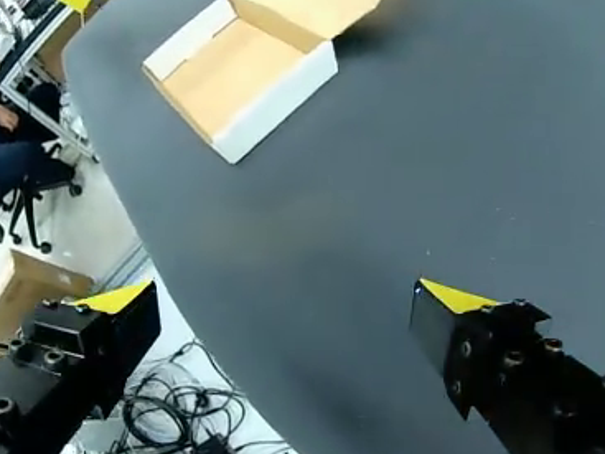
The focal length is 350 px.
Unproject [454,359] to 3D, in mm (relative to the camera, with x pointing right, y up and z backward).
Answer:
(41, -38, -84)

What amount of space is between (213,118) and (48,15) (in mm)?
1256

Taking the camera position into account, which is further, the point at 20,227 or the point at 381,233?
the point at 20,227

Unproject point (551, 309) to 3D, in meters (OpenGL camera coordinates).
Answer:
(0.174, -0.066, -0.194)

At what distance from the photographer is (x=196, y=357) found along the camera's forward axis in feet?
3.191

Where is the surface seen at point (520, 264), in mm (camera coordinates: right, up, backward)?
(154, -33, -212)

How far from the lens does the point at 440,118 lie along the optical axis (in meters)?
0.265

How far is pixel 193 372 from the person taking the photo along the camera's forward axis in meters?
0.959

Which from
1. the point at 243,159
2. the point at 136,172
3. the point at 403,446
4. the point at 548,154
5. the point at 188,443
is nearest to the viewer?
the point at 403,446

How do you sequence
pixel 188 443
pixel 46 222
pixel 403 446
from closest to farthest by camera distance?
pixel 403 446
pixel 188 443
pixel 46 222

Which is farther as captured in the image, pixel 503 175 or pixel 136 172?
pixel 136 172

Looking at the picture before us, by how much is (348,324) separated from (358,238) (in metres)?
0.064

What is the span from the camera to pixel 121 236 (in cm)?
132.4

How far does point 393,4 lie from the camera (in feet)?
1.060

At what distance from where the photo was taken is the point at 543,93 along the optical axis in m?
0.239

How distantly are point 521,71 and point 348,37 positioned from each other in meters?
0.184

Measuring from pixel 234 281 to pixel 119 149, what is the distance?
24.0cm

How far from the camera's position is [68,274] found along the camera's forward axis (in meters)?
1.160

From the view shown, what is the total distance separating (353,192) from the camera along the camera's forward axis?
270mm

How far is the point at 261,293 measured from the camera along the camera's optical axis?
0.267 meters

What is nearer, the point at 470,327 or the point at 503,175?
the point at 470,327

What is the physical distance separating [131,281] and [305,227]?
112.4cm

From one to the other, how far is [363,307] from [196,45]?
1.231 feet
